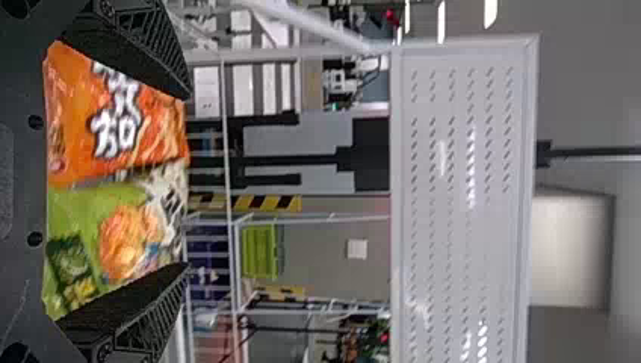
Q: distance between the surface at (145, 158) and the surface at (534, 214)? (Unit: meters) about 2.24 meters
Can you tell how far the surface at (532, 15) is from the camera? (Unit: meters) about 2.88 meters
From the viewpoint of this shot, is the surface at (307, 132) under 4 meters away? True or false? true
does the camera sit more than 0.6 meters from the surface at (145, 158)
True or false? false
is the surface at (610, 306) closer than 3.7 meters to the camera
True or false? true
